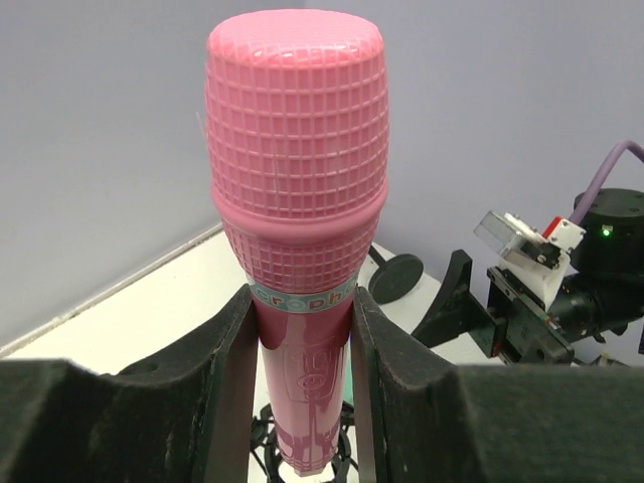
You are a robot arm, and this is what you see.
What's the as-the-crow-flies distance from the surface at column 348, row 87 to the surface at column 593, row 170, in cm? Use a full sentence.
Going straight from the surface at column 348, row 87 to the surface at column 593, row 170 covers 63 cm.
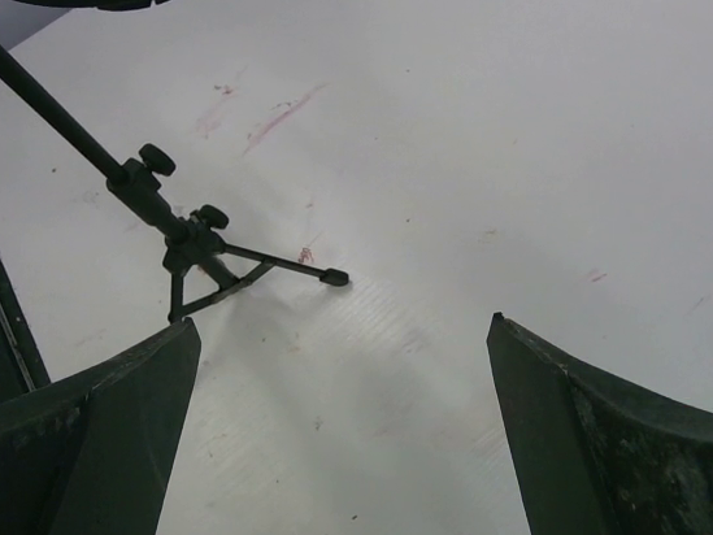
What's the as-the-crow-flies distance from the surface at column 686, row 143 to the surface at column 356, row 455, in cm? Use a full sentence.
Going straight from the surface at column 686, row 143 to the surface at column 356, row 455 covers 35 cm.
